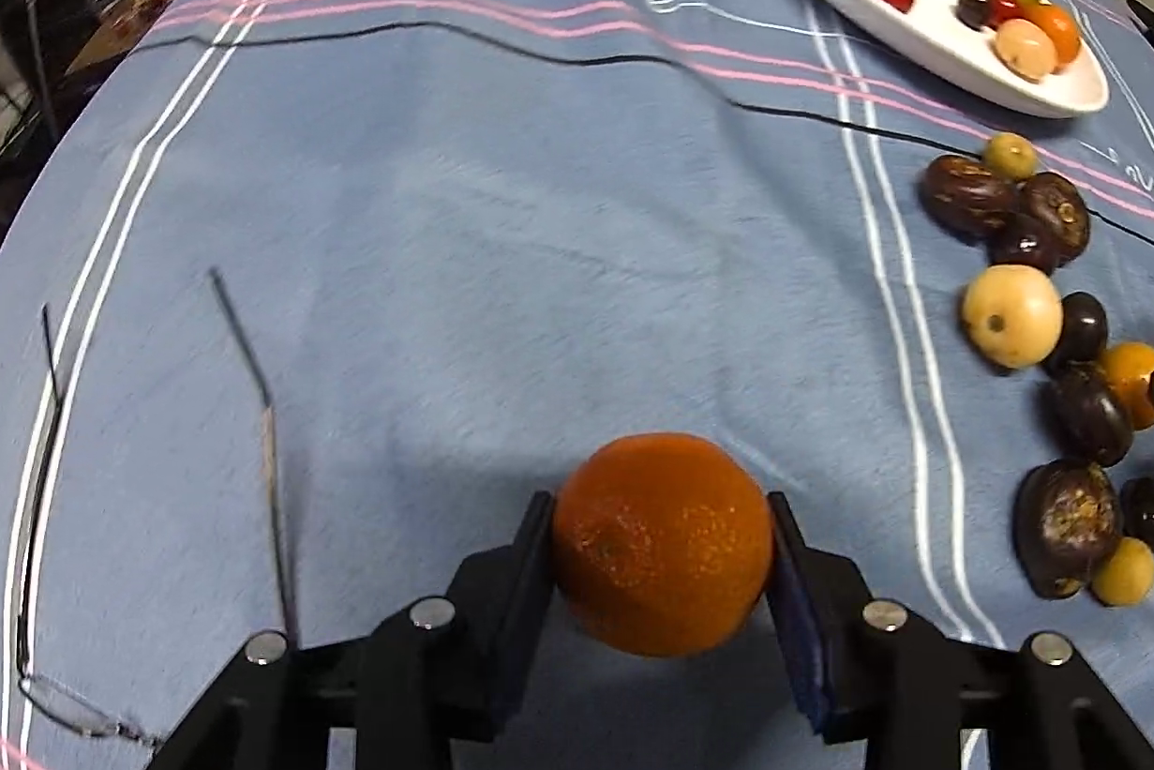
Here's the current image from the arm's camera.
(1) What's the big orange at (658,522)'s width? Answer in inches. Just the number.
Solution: 1.6
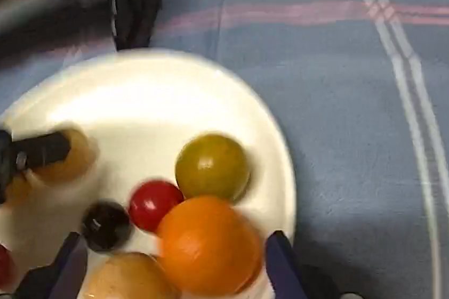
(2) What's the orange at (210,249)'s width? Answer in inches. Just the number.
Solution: 1.7
